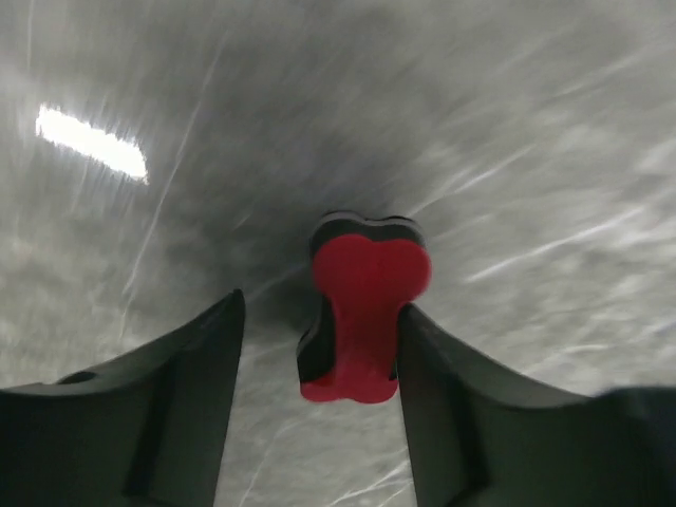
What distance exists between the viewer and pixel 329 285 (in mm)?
131

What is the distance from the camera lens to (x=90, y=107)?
11.5 cm

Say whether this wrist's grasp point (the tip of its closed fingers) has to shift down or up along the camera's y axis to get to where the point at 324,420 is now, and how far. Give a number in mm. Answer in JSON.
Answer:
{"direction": "down", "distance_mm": 62}

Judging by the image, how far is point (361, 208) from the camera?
14.9 cm

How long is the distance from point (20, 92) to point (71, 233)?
4.2 centimetres

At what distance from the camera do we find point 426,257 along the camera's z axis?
0.132m

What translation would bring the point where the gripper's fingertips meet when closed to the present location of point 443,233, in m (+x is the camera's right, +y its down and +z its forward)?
(0.048, -0.026, 0.013)

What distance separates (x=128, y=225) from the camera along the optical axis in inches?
5.25

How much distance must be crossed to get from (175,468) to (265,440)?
4.75 inches

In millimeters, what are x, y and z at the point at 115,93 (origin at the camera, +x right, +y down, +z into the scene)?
(-62, -46, 115)

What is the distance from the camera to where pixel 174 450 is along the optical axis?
0.085 meters

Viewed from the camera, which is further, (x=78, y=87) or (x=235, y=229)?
(x=235, y=229)

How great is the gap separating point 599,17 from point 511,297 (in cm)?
11.1

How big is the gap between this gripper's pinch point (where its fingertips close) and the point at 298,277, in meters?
0.015

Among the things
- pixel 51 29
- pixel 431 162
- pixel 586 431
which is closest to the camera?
pixel 586 431

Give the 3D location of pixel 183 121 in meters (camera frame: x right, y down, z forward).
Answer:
(-0.046, -0.040, 0.122)

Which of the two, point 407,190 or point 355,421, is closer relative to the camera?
point 407,190

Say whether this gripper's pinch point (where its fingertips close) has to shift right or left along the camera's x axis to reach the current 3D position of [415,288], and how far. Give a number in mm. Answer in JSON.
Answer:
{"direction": "right", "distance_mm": 31}

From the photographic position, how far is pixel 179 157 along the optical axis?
127mm

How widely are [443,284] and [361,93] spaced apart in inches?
3.41

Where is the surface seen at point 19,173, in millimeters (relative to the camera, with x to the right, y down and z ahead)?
(-92, -24, 119)

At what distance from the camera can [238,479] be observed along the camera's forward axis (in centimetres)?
20.8

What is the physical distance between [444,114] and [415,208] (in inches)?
1.36

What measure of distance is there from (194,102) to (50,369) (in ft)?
0.373

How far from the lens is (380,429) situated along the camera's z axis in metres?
0.213

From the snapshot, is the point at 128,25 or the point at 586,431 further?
the point at 128,25

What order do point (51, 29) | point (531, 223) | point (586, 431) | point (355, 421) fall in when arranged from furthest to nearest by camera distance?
point (355, 421)
point (531, 223)
point (51, 29)
point (586, 431)
